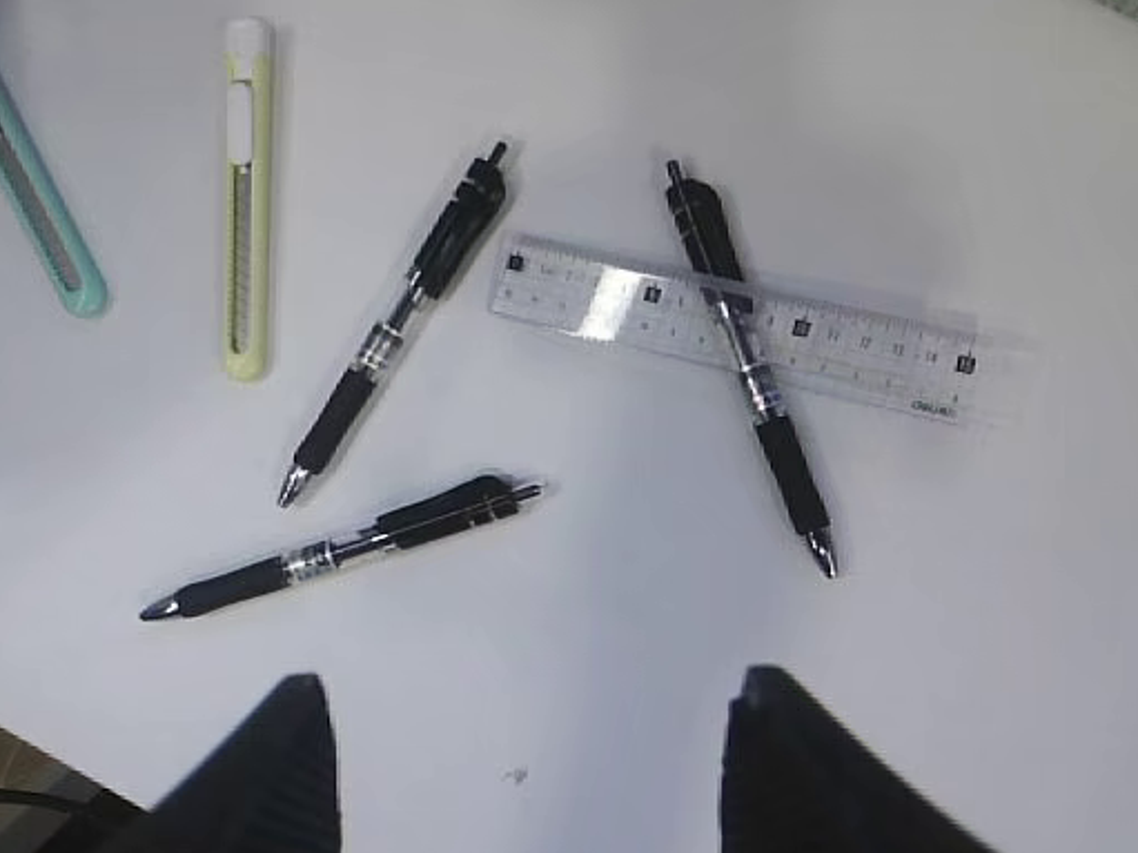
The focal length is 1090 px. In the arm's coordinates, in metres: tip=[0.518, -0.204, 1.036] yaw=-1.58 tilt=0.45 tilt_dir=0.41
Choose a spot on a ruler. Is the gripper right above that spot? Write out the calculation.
Ruler: pixel (934, 370)
Where the gripper would land: (649, 533)
Gap right in the image ≈ 0.090 m
Gap up in the image ≈ 0.053 m
Image right, in the arm's axes = (cos(yaw), sin(yaw)) = (cos(-1.58), sin(-1.58)) = (-0.009, -1.000)
Image up, in the arm's axes = (-sin(yaw), cos(yaw)) = (1.000, -0.009)
Move = gap right · image right + gap up · image up = 0.090 · (-0.009, -1.000) + 0.053 · (1.000, -0.009) = (0.052, -0.090) m
Goal = tip + move = (0.518, -0.204) + (0.052, -0.090) = (0.570, -0.294) m
Distance to move = √(0.052² + (-0.090)²) = 0.104 m
Lined up (within 0.02 m)? 0.104 ≥ 0.02, so no
